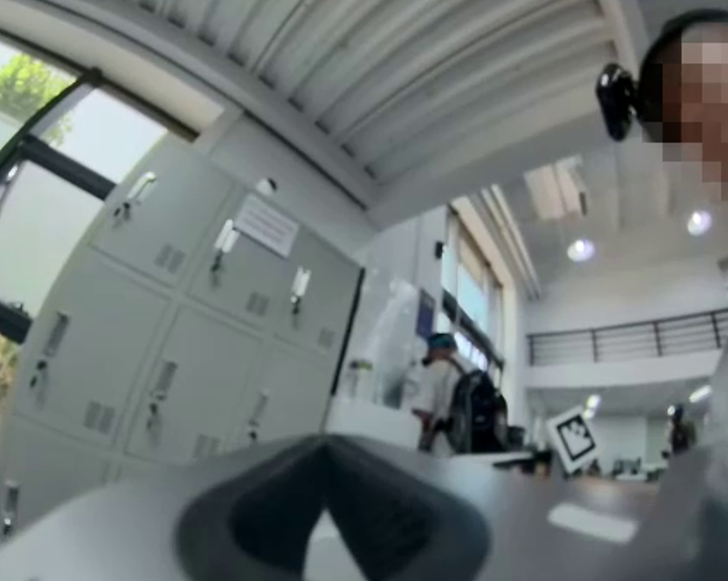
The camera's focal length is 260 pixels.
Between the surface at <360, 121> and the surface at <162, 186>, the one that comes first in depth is the surface at <162, 186>.
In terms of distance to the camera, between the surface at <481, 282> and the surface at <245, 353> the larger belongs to the surface at <481, 282>.
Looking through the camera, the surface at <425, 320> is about 240.5 centimeters away.
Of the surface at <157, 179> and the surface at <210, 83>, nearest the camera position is the surface at <157, 179>.
